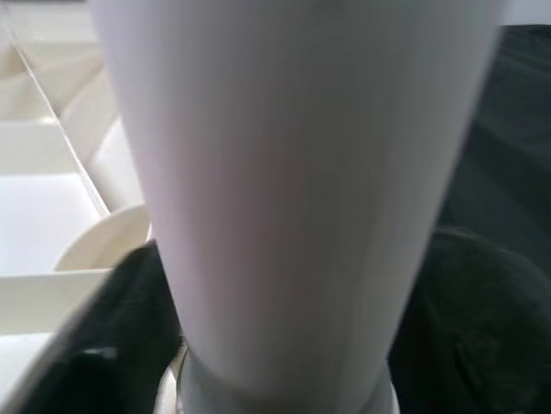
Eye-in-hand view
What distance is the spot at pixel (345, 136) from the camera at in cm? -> 4.4
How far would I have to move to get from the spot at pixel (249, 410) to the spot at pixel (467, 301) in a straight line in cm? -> 4.2
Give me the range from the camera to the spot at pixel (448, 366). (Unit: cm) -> 6.5
